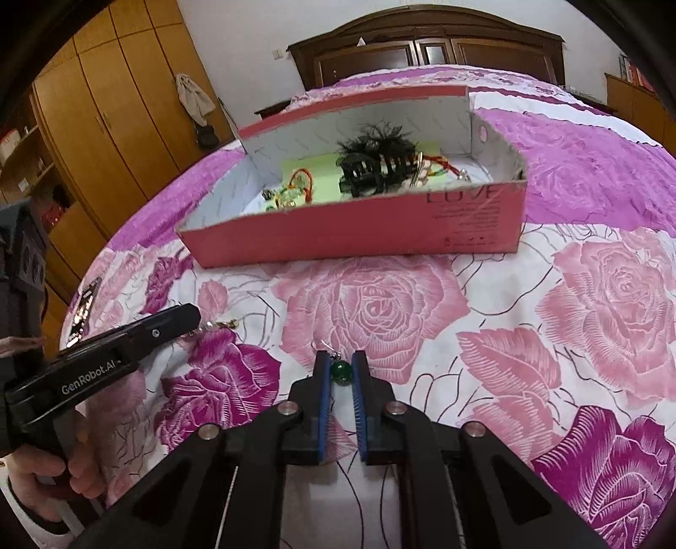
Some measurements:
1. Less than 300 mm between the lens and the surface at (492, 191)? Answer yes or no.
Yes
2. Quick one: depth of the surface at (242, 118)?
1879 mm
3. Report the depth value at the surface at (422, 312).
131 mm
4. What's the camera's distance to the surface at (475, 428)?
65 mm
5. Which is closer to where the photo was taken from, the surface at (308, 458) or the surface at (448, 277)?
The surface at (308, 458)
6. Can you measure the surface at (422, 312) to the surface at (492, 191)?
76 mm
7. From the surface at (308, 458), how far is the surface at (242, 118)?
2621 mm
